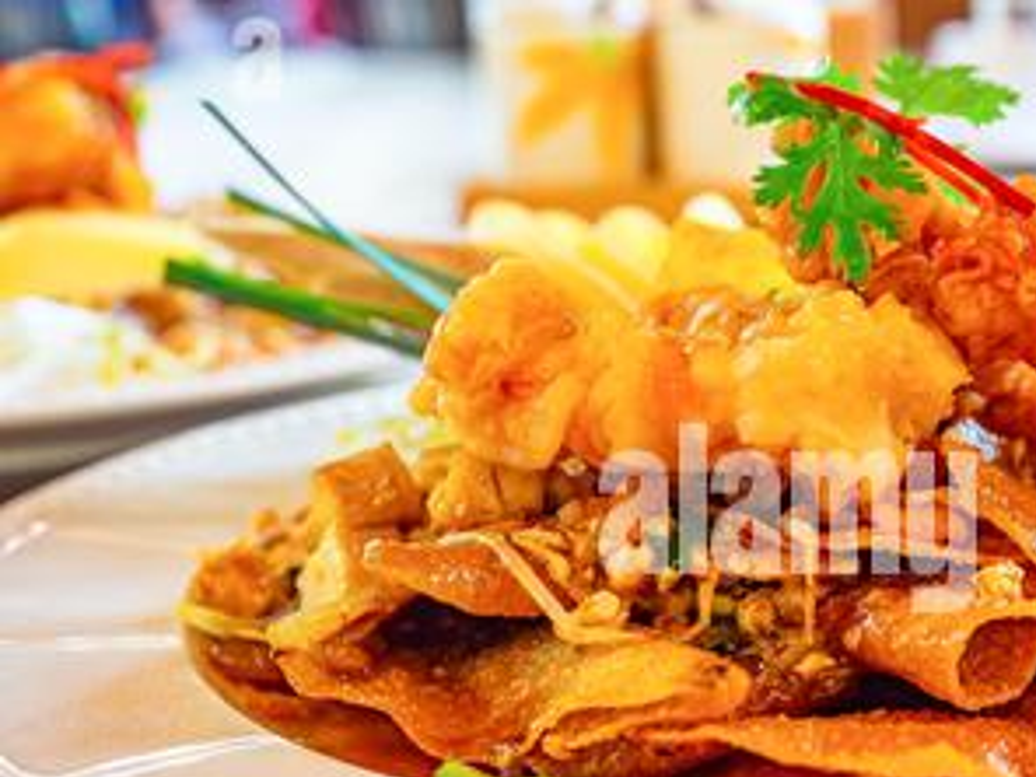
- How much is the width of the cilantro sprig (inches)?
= 1.5
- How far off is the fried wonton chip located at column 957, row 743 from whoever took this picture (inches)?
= 14.6
